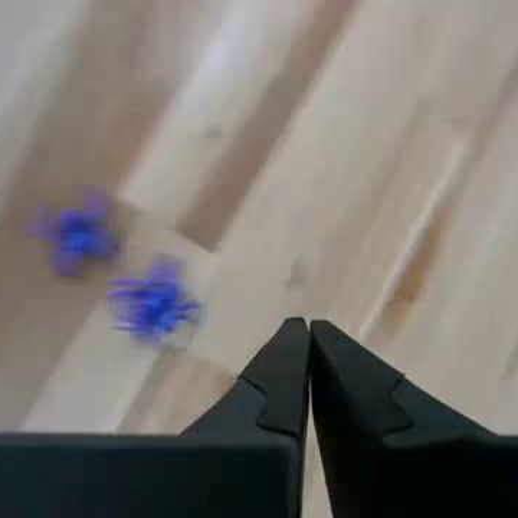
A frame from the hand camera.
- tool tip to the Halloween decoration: 9 cm
